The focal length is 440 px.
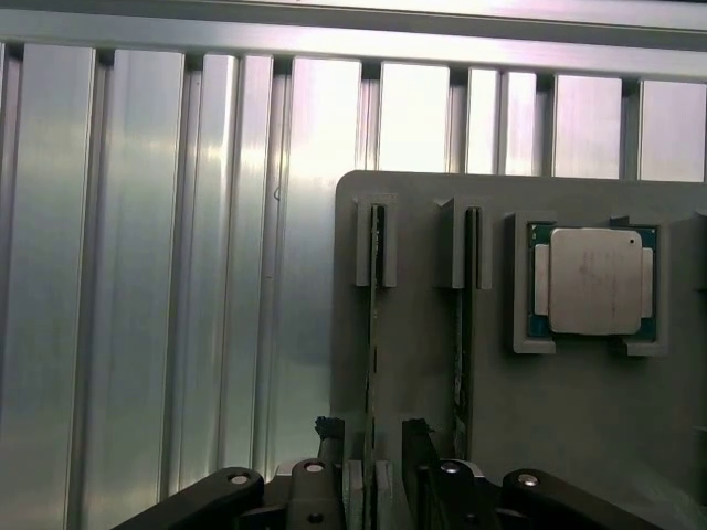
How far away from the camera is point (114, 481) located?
18.9 cm

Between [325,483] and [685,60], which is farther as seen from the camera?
[685,60]

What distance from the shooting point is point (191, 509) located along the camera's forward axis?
84mm

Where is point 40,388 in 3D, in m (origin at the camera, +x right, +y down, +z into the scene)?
(-0.137, 0.052, 0.189)

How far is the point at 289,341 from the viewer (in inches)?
7.46

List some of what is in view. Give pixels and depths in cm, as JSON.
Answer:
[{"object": "ribbed aluminium table", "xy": [166, 276], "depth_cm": 19.1}, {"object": "grey fixture", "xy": [419, 366], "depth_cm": 18.4}, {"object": "square silver chip", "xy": [595, 283], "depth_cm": 17.3}]

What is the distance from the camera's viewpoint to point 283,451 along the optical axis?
189 mm

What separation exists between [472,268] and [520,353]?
5.2cm

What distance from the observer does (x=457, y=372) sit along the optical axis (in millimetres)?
176

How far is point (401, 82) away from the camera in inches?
7.69

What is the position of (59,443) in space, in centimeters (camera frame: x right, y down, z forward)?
(-12.8, 7.6, 18.8)

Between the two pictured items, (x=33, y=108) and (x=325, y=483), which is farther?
(x=33, y=108)

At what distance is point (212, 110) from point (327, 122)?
0.05 meters

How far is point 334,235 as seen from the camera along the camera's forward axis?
0.19 m

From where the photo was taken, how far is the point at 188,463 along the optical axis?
19.0cm

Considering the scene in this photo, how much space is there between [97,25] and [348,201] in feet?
0.45

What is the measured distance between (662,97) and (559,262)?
100 millimetres
